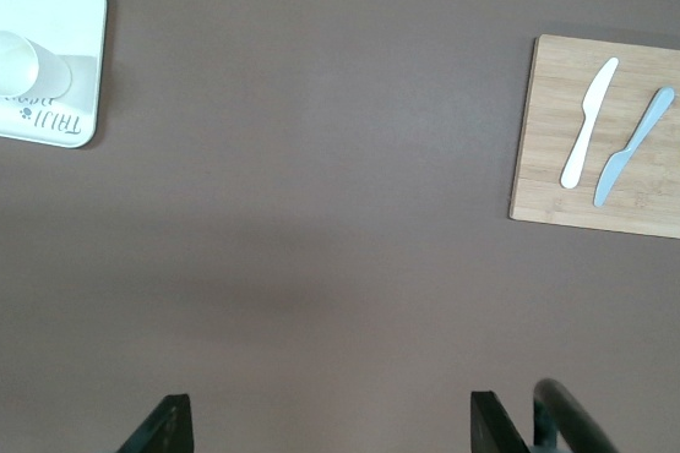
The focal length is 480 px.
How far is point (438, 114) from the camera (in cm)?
62.4
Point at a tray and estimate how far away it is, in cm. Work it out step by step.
Pixel: (657, 200)
Edge pixels: (629, 231), (651, 47)
Size in pixels = sqrt((651 - 629)^2 + (231 - 47)^2) = 185 px
Real size: about 23.8 cm
Distance from the camera = focal length * real size / size in pixels = 480 * 23.8 / 185 = 61.8 cm
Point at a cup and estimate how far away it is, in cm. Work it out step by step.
Pixel: (11, 66)
Edge pixels: (20, 36), (20, 96)
Size in pixels = 96 - 36 = 60 px
Real size: about 6.9 cm
Distance from the camera = focal length * real size / size in pixels = 480 * 6.9 / 60 = 55.2 cm
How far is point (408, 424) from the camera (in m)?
0.681
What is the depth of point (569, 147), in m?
0.616
